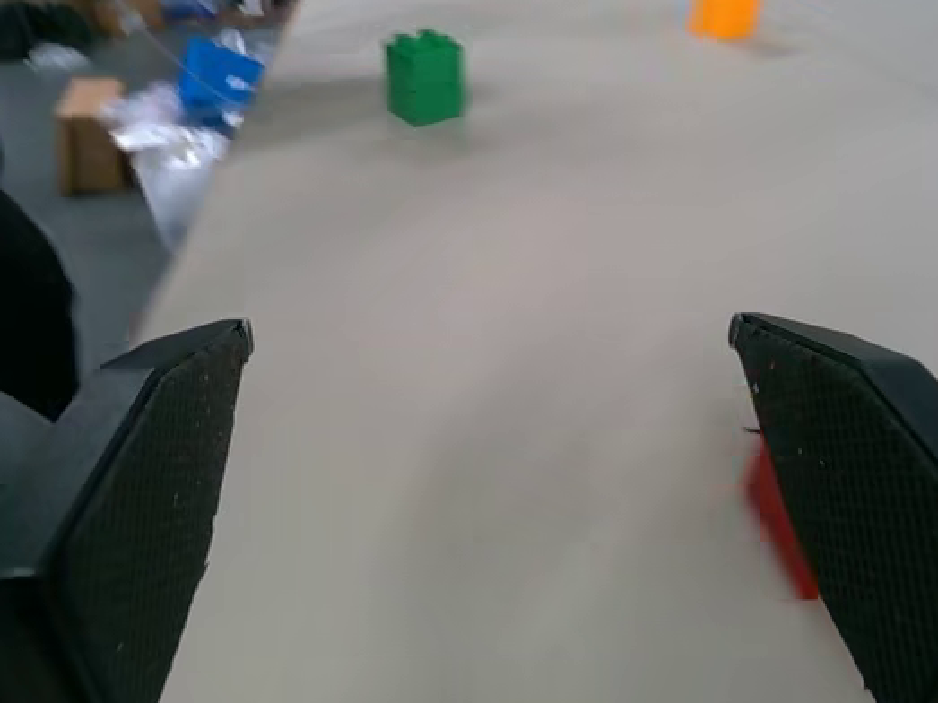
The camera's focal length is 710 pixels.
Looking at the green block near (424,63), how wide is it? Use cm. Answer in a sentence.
The real-world width of the green block near (424,63) is close to 3.9 centimetres.
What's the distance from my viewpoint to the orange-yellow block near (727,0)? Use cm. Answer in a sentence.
In this image, the depth of the orange-yellow block near (727,0) is roughly 49.8 centimetres.
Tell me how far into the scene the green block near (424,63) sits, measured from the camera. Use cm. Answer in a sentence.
The camera is separated from the green block near (424,63) by 35.8 centimetres.
